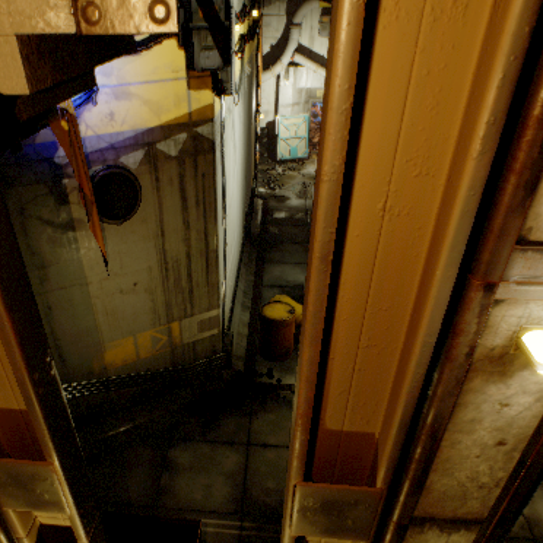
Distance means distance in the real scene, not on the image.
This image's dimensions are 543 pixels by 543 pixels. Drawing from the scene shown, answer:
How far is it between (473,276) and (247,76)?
1332cm

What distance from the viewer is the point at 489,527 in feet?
8.07

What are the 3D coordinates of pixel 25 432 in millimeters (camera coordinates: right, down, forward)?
(-1413, 921, 2435)

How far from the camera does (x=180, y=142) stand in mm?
7126

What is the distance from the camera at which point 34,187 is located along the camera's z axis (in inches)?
242

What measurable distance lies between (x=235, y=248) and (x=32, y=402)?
9.96m

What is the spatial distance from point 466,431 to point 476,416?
0.33 feet

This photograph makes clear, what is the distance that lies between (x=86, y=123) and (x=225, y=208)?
311 cm

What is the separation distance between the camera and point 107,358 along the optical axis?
7818 mm

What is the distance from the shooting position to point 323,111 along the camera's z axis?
167 centimetres

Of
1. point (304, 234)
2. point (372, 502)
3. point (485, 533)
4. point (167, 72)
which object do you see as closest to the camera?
point (372, 502)

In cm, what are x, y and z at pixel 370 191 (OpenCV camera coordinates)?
(34, -27, 178)

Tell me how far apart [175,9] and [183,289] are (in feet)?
20.8

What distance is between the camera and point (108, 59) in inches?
133

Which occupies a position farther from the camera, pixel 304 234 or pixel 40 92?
pixel 304 234

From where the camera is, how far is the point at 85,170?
5.59 m

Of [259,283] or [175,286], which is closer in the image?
[175,286]

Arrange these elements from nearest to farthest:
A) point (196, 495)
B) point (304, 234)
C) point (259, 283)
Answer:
1. point (196, 495)
2. point (259, 283)
3. point (304, 234)

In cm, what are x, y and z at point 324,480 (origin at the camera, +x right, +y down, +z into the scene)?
(30, 119, 254)

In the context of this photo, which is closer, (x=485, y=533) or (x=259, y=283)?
(x=485, y=533)

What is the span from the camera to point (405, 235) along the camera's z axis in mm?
1855

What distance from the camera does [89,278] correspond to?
708 cm

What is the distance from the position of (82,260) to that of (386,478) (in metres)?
5.90
